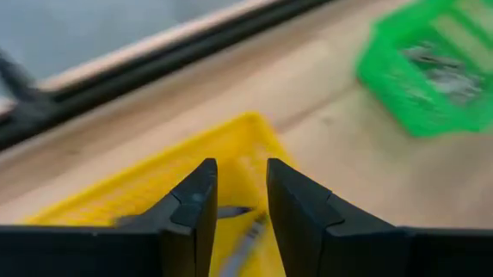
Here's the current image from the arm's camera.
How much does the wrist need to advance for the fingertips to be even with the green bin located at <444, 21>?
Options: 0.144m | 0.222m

0.222m

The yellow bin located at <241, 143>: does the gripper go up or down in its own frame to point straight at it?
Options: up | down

down

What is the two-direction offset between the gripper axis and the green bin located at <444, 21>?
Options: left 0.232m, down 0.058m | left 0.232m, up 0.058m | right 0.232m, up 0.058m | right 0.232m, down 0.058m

right 0.232m, up 0.058m

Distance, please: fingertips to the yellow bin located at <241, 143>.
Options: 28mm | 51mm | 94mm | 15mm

94mm

